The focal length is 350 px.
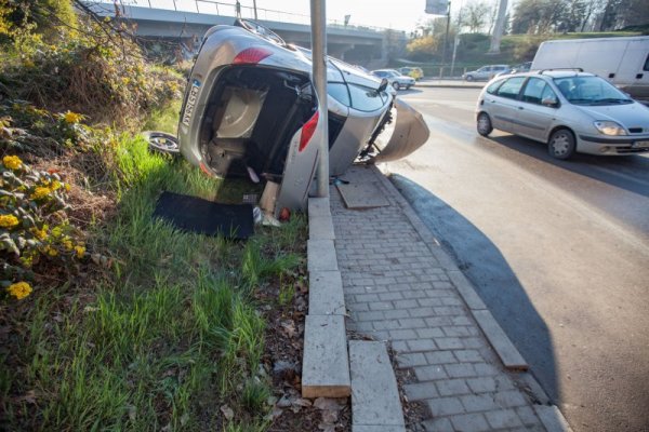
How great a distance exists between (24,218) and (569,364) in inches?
161

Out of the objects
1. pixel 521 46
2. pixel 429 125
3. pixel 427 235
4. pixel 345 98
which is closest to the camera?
pixel 427 235

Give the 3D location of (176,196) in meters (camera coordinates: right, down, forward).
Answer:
(-1.82, -0.25, 4.26)

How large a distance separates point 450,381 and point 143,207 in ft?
10.6

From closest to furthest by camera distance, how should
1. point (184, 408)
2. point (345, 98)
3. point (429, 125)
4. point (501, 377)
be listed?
point (184, 408) < point (501, 377) < point (345, 98) < point (429, 125)

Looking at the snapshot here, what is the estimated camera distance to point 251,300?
114 inches

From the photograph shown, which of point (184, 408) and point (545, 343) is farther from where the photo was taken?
point (545, 343)

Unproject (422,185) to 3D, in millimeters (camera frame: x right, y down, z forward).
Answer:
(1790, -564, 6328)

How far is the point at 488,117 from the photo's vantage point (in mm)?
9383

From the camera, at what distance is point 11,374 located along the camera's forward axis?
186 cm

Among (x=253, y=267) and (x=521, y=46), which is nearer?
(x=253, y=267)

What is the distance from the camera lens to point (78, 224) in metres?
3.06

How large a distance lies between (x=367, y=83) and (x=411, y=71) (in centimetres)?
3565

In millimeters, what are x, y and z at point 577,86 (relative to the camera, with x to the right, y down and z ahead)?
(5522, -2826, 7566)

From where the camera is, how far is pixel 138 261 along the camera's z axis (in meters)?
2.98

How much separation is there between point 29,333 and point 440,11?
133 feet

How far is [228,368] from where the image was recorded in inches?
87.0

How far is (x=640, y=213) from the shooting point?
495 centimetres

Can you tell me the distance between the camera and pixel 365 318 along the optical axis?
2.96 metres

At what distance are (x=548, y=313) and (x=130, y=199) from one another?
14.1 feet

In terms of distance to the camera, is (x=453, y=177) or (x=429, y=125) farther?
(x=429, y=125)

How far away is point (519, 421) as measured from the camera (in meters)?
2.19

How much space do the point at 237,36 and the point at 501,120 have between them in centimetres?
735
